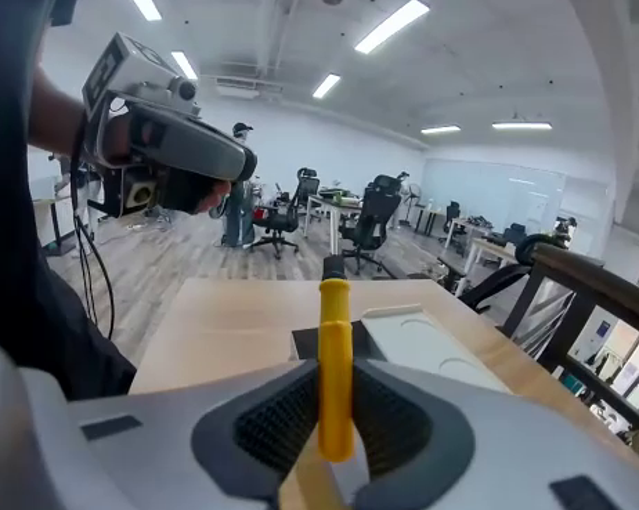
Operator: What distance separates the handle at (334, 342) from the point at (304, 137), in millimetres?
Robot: approx. 5538mm
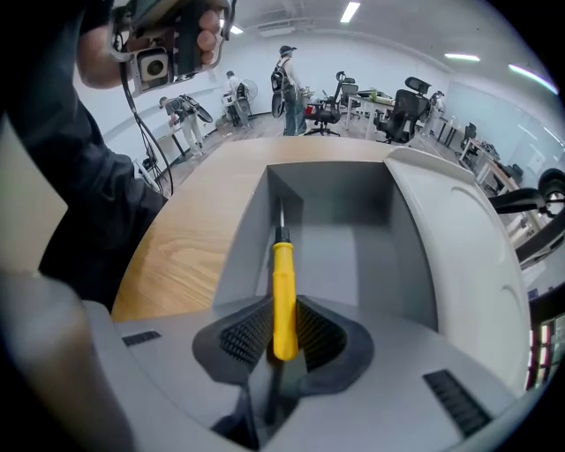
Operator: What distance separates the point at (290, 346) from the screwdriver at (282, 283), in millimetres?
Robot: approx. 52mm
